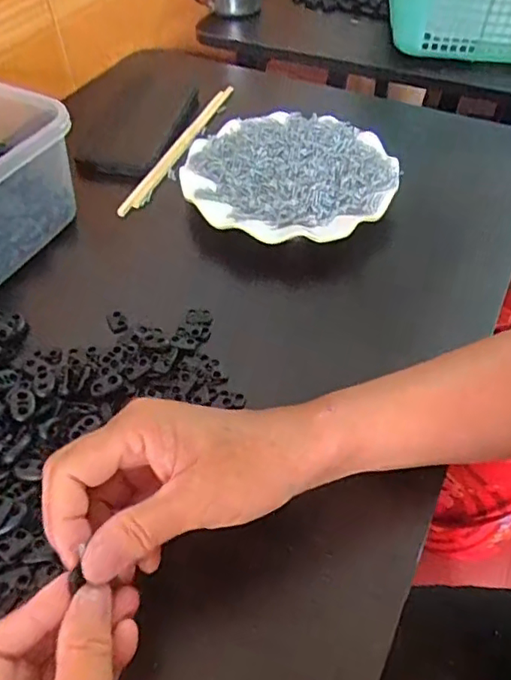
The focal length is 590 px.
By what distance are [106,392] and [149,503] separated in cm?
13.8

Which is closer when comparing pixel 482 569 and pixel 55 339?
pixel 55 339

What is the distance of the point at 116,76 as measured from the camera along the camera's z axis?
70.0cm

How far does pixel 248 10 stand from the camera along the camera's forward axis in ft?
2.67

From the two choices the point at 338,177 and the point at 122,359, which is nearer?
the point at 122,359

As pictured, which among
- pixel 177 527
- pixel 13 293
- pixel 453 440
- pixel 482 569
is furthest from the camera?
pixel 482 569

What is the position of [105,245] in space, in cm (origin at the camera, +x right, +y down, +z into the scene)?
(-12.5, -7.9, 50.3)

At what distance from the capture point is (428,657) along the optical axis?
0.42m

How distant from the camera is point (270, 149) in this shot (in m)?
0.54

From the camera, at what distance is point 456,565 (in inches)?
41.10

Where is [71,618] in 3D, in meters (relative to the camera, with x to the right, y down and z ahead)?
(-0.074, 0.112, 0.238)

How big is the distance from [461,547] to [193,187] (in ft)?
2.70

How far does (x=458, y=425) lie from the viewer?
31.4cm

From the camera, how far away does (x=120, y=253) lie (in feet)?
1.63

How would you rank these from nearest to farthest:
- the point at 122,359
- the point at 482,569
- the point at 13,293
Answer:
the point at 122,359 < the point at 13,293 < the point at 482,569

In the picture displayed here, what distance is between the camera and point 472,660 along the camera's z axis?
16.48 inches

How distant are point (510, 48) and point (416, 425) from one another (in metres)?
0.57

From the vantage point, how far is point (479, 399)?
1.030ft

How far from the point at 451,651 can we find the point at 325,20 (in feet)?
2.68

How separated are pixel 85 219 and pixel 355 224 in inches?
9.20

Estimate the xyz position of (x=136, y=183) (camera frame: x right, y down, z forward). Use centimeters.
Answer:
(-10.8, -14.2, 54.5)

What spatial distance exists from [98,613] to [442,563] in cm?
94.3
